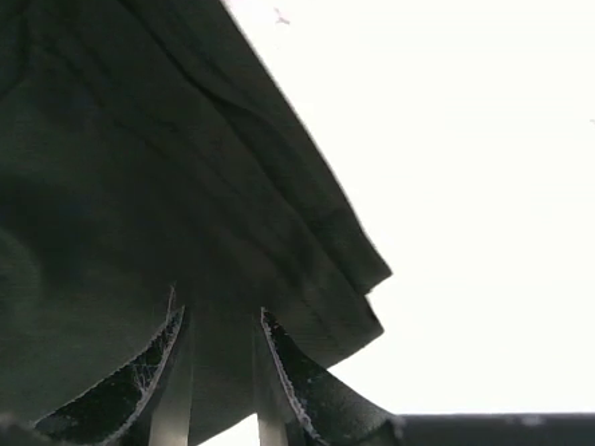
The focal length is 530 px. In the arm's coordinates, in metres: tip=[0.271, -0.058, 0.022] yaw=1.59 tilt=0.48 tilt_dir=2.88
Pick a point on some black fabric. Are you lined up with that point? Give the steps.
Black fabric: pixel (56, 154)
Going straight down, the gripper lands at: (217, 307)
Gap right in the picture ≈ -0.040 m
Gap up in the picture ≈ 0.049 m
Picture right, in the arm's axes = (cos(yaw), sin(yaw)) = (cos(1.59), sin(1.59)) = (-0.019, 1.000)
Picture up, in the arm's axes = (-sin(yaw), cos(yaw)) = (-1.000, -0.019)
Move = gap right × picture right + gap up × picture up = -0.040 × (-0.019, 1.000) + 0.049 × (-1.000, -0.019) = (-0.048, -0.041) m
Target = tip + move = (0.271, -0.058) + (-0.048, -0.041) = (0.223, -0.099) m
Distance to move = √((-0.048)² + (-0.041)²) = 0.063 m
Lined up (within 0.02 m)? 0.063 ≥ 0.02, so no
